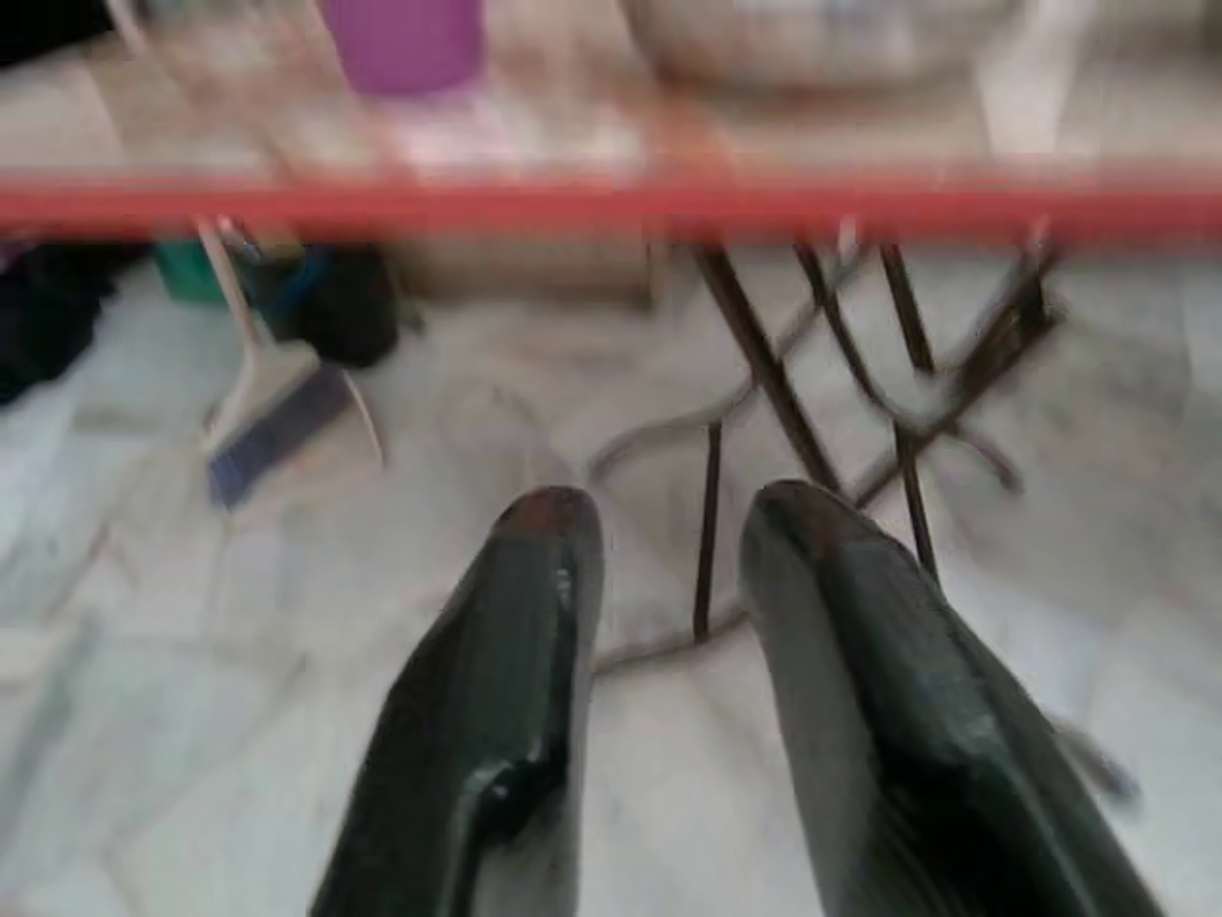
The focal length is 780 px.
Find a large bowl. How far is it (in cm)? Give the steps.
Pixel: (728, 42)
Endpoints: (638, 44), (982, 44)
Size in pixels = 982 - 638 = 344 px
Physical size ~ 11.2 cm
Distance = focal length * physical size / size in pixels = 780 * 11.2 / 344 = 25.4 cm
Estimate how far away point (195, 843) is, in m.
0.827
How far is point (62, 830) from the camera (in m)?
0.845
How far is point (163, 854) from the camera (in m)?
0.821
